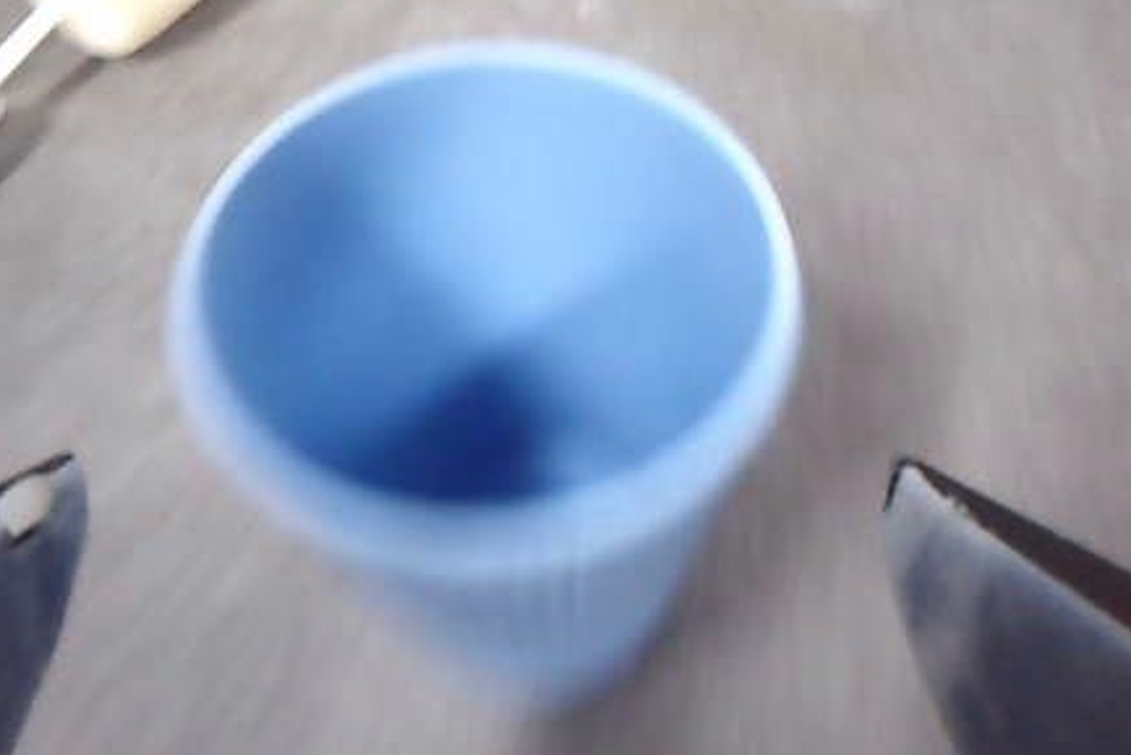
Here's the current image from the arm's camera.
Measured across, the blue cup comes to 8.0 cm.
Along the camera's viewing axis, the blue cup is 21.7 cm out.
